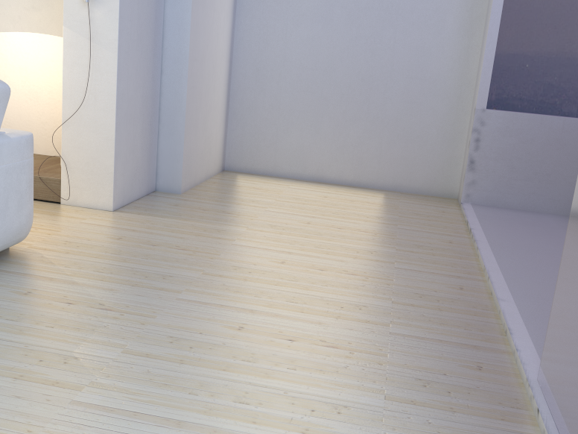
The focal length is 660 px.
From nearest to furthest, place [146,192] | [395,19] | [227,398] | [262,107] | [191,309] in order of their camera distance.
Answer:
[227,398], [191,309], [146,192], [395,19], [262,107]

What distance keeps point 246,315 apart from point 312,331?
0.28m

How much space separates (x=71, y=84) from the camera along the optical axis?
13.0 ft

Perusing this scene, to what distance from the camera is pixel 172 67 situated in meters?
4.56

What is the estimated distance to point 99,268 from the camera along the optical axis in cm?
305

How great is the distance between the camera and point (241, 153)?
581 centimetres

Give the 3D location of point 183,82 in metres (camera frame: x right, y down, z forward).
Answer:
(-0.73, -0.93, 4.57)

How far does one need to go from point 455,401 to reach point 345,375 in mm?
366

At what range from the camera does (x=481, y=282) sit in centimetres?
339

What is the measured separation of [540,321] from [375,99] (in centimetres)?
305

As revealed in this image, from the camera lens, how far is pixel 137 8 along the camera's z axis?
13.3ft

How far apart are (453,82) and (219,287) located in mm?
3243

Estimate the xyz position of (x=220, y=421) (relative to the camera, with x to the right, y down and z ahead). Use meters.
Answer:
(-0.20, 0.59, 1.89)

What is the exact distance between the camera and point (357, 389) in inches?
85.0

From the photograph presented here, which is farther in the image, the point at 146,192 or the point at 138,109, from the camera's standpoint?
the point at 146,192

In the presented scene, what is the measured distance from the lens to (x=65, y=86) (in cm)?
396

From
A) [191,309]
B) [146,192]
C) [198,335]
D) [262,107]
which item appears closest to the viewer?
[198,335]

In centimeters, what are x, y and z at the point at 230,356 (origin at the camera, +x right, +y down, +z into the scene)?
(-20, 49, 230)

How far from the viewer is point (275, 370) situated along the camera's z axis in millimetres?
2229

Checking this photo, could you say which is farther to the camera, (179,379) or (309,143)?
(309,143)

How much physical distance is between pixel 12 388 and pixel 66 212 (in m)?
2.15

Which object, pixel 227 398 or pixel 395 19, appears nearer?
pixel 227 398

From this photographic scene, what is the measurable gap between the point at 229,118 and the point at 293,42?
0.85 m
